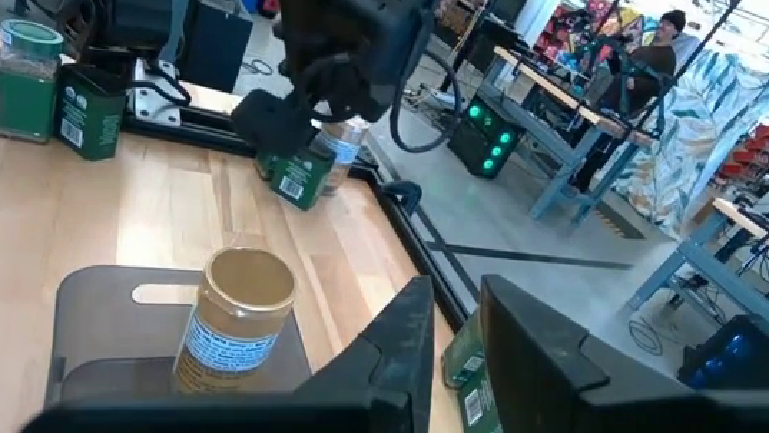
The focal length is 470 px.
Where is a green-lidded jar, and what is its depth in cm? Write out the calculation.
Pixel: (32, 42)
Edges: (22, 138), (32, 22)
Size in the image = √((32 − 22)² + (138 − 22)²) = 116 px
Physical size ≈ 11.0 cm
Distance from the camera = focal length × physical size ÷ size in the image = 470 × 11.0 ÷ 116 = 44.6 cm
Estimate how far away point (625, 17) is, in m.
4.146
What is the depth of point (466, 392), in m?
0.447
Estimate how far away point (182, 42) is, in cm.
206.5
